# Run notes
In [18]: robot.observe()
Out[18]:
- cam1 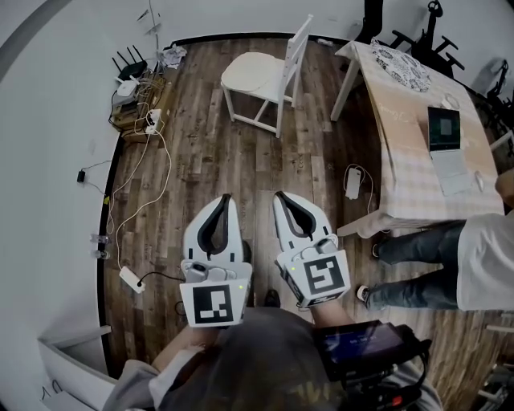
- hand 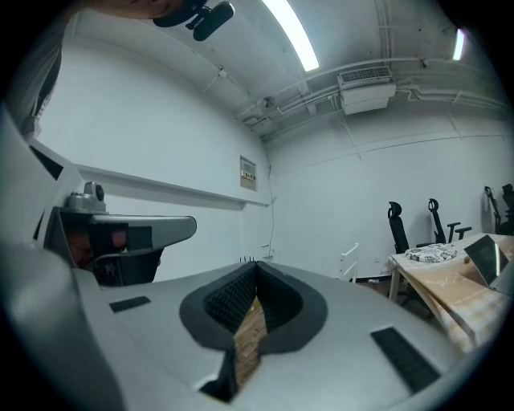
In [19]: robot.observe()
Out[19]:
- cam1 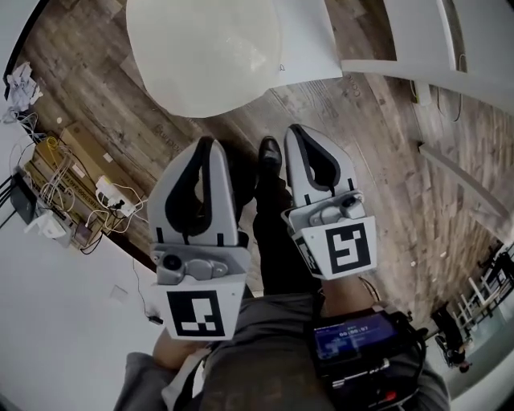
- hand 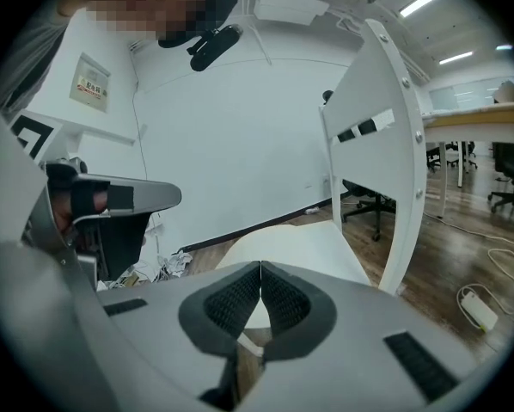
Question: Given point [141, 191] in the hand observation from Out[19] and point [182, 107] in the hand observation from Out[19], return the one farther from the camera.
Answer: point [182, 107] in the hand observation from Out[19]

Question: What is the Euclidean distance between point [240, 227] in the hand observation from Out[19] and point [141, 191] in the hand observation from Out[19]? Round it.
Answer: about 1.4 m

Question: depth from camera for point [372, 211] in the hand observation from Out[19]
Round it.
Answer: about 1.0 m

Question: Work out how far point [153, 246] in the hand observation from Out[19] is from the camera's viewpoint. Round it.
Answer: about 1.0 m

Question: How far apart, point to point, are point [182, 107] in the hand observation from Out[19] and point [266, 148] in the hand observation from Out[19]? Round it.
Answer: about 1.0 m

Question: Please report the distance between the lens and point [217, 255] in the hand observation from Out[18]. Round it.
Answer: about 1.4 m

